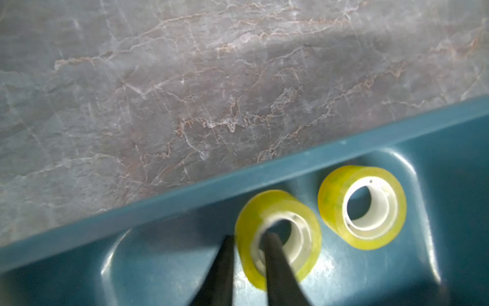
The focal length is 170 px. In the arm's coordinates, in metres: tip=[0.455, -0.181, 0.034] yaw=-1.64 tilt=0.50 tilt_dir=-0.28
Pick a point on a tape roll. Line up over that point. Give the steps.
Tape roll: pixel (369, 232)
Where the gripper would land: (246, 245)
Error right in the image ≈ 0.076 m
Error up in the image ≈ 0.001 m
Image right, in the arm's axes = (cos(yaw), sin(yaw)) = (cos(-1.64), sin(-1.64)) = (-0.069, -0.998)
Image up, in the arm's axes = (-sin(yaw), cos(yaw)) = (0.998, -0.069)
Move = error right × image right + error up × image up = 0.076 × (-0.069, -0.998) + 0.001 × (0.998, -0.069) = (-0.004, -0.076) m
Target = tip + move = (0.455, -0.181) + (-0.004, -0.076) = (0.451, -0.257) m
Length of the move = √((-0.004)² + (-0.076)²) = 0.076 m
Lined up already (within 0.02 m)? 0.076 ≥ 0.02, so no
